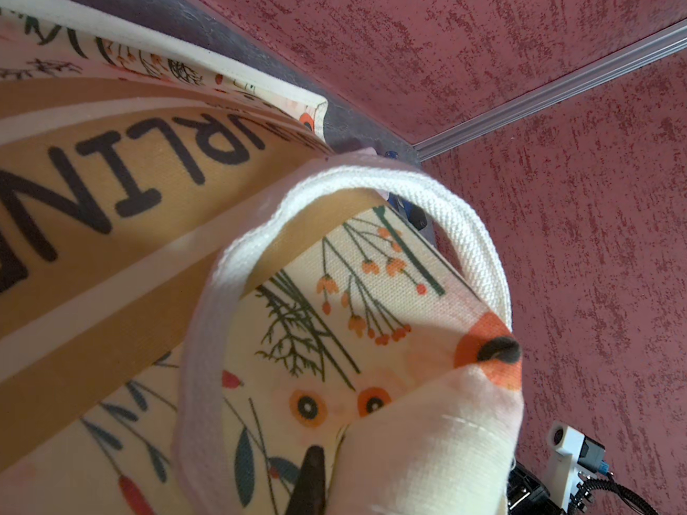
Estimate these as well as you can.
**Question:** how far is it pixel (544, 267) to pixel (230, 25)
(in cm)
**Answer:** 72.3 centimetres

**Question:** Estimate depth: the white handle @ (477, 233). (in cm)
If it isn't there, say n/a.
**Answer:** 16.0 centimetres

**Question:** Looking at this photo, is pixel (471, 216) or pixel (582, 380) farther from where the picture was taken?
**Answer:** pixel (582, 380)

